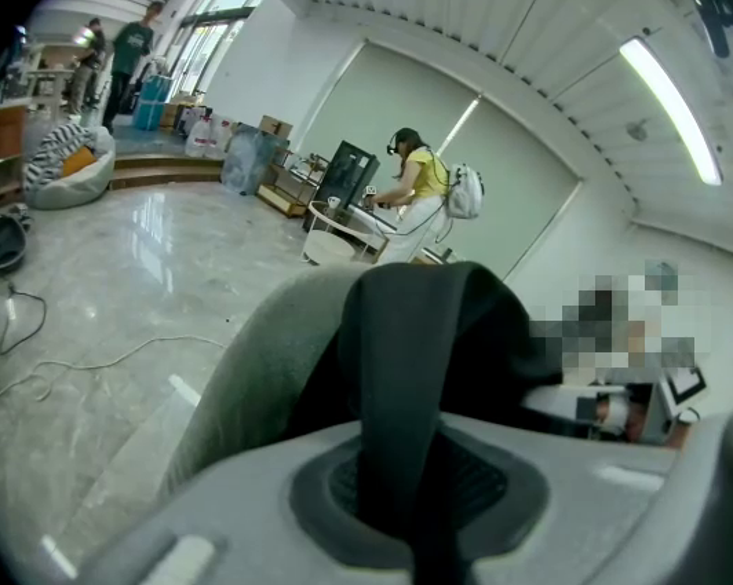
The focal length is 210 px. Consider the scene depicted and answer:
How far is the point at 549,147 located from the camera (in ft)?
6.003

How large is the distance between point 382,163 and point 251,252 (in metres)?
2.003

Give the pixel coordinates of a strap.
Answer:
(394, 373)

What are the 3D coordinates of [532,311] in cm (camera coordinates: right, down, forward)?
(246.5, 25.1, 250.3)

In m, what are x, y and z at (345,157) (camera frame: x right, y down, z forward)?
(-0.249, -1.365, 1.958)

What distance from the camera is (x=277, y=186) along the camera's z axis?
8.592ft

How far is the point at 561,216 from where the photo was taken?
2.026m

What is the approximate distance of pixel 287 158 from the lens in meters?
2.504

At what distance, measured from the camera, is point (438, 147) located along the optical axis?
7.531 feet

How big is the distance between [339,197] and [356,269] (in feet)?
6.957

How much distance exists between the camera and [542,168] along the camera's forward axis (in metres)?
1.981

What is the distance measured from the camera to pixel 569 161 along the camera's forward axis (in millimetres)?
1730

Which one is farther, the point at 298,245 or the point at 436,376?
the point at 298,245

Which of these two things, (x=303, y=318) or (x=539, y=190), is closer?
(x=303, y=318)

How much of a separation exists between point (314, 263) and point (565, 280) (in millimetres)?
3352

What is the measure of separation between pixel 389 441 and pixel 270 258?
174.7 centimetres

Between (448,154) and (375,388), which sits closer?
(375,388)

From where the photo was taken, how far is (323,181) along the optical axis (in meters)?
2.063
